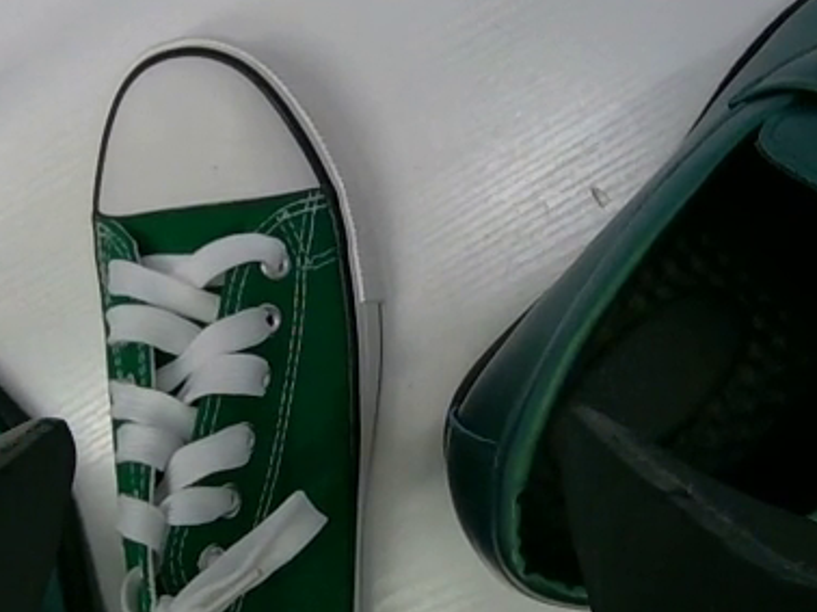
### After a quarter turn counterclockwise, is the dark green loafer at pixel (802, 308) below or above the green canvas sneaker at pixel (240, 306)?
above

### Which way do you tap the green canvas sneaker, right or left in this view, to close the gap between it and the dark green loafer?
right

